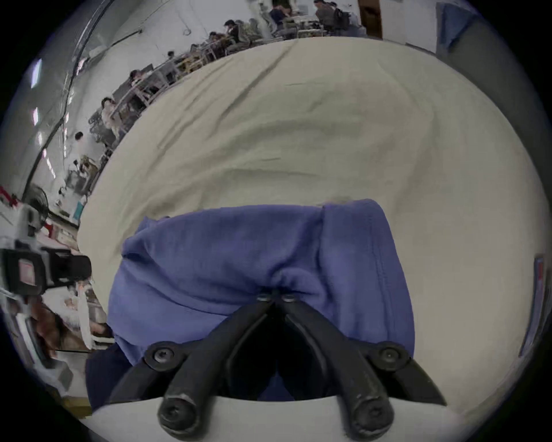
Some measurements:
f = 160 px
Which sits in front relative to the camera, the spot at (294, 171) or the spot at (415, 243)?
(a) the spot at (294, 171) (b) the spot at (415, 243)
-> b
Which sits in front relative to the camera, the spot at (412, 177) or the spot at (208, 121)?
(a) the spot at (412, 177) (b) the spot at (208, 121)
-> a
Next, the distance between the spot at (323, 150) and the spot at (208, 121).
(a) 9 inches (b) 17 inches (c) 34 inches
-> a
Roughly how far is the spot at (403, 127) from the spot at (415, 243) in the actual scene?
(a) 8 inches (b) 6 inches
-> b
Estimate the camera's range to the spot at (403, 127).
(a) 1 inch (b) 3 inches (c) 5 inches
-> c
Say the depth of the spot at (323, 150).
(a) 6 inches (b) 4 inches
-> a
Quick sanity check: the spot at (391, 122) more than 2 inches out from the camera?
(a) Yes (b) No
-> a
